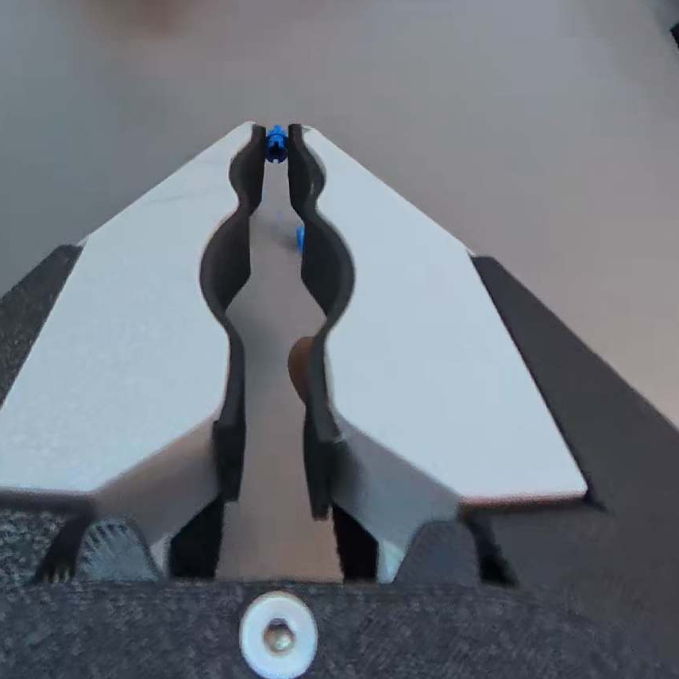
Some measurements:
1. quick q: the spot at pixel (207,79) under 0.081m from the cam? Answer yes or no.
no
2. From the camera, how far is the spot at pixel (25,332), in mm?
80mm
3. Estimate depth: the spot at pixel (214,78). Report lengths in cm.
17.2cm
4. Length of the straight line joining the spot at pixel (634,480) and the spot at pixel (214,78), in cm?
14.9cm
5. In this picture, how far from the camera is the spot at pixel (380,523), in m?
0.081m
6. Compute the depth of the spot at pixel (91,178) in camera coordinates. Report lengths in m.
0.164m
